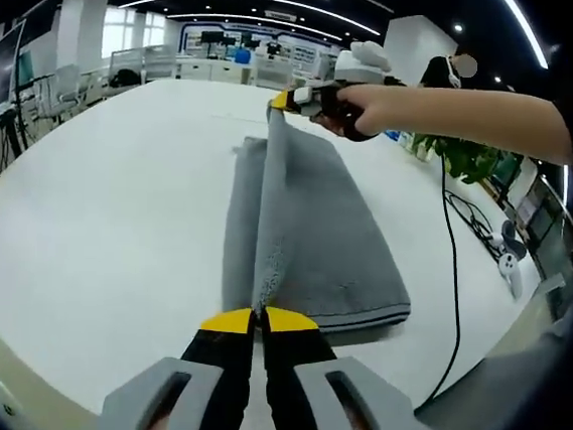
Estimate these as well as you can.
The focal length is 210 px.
> Estimate how far from the lens the white counter at (93,219) is. I need it in millimetres.
167
> How far is the spot at pixel (275,27) from me, looking through this camera? I need it in millimetres.
4366
> How far into the scene is the spot at pixel (140,371), counting from the camera? I need it in millimetres.
93
> How far is the white counter at (93,219) to the spot at pixel (247,55)? I need it in millimetres.
3520
> Estimate the depth separation of the spot at pixel (247,55) relative to the spot at pixel (202,72). I need it in millimetres.
528
> Checking: how far is the spot at pixel (285,38) from my camera right now? I need it in millimetres.
4596
